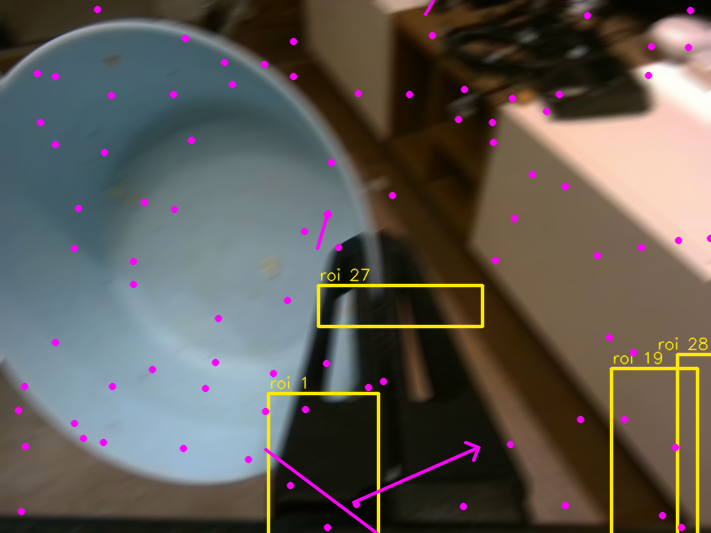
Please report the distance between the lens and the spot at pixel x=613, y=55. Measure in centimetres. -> 70.9 cm
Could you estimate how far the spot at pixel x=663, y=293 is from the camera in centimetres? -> 57.6 cm
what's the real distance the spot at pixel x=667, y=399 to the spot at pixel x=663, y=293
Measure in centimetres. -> 14.8 cm
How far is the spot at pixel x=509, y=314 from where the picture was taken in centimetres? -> 99.1 cm
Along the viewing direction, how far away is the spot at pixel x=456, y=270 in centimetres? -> 106.8 cm
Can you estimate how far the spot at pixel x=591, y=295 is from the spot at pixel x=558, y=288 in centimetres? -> 6.9 cm
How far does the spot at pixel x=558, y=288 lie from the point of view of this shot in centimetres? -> 76.2 cm
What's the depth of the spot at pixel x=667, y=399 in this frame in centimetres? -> 61.8 cm
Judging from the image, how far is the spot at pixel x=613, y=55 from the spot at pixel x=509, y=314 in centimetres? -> 50.1 cm
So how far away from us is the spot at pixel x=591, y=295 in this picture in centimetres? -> 69.7 cm
